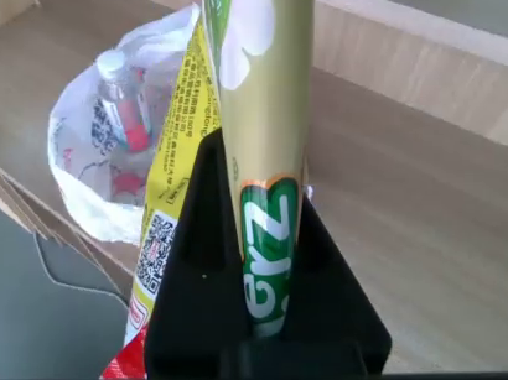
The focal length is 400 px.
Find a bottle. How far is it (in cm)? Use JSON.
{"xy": [125, 108], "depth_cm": 53.0}
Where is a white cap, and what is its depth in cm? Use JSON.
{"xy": [109, 62], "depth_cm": 48.5}
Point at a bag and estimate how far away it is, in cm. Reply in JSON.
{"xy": [79, 136], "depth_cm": 52.4}
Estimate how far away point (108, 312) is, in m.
1.168
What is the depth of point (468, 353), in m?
0.453
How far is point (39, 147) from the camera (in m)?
0.668
